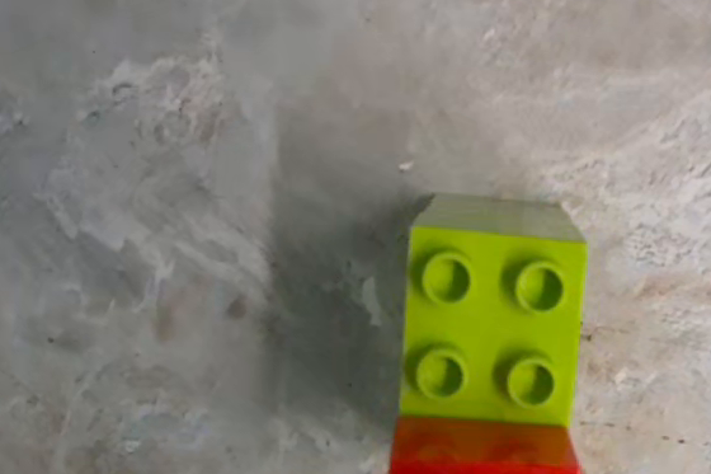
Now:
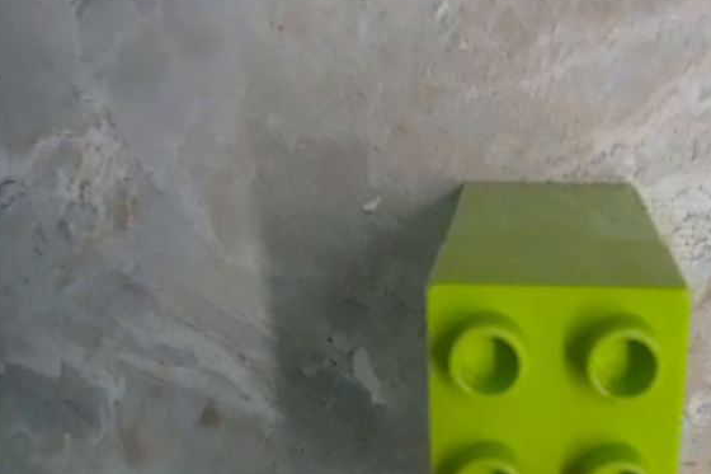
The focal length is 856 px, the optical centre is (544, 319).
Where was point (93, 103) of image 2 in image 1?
[210, 41]
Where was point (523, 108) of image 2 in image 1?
[533, 118]
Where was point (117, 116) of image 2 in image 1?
[225, 55]
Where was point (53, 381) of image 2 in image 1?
[114, 253]
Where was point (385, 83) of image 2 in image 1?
[435, 76]
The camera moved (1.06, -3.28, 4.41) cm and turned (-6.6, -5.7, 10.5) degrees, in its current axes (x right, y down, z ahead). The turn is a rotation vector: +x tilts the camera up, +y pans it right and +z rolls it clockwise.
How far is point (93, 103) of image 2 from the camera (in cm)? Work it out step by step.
Same point in image 1: (210, 41)
Lens distortion: small, but non-square pixels can throw off triangulation
Depth by eye ≈ 14.9 cm
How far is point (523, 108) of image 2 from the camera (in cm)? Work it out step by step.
Same point in image 1: (533, 118)
Lens distortion: small, but non-square pixels can throw off triangulation
Depth by eye ≈ 14.9 cm
